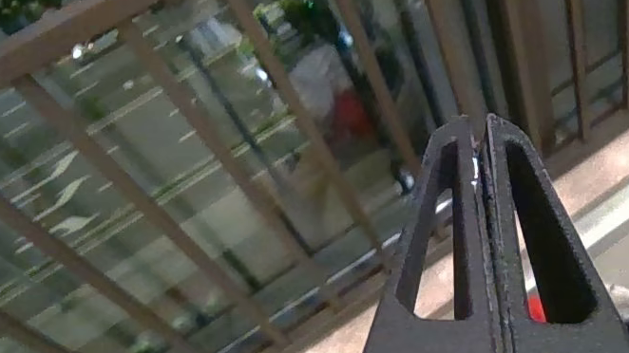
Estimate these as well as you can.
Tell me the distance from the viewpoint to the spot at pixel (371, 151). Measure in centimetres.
113.8 cm.

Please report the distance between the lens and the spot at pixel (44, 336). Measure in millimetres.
Approximately 1119 mm.

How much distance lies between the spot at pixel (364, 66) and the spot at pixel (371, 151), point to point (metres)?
Roughly 0.180 m in a straight line.

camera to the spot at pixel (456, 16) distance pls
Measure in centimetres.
About 104.0 cm.

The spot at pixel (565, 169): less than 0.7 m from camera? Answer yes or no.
no

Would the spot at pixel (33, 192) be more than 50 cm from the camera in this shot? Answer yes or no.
yes

